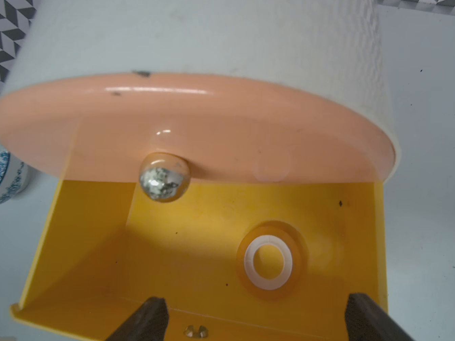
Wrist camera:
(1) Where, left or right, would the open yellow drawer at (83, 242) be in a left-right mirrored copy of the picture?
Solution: right
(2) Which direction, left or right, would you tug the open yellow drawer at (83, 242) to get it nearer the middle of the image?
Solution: right
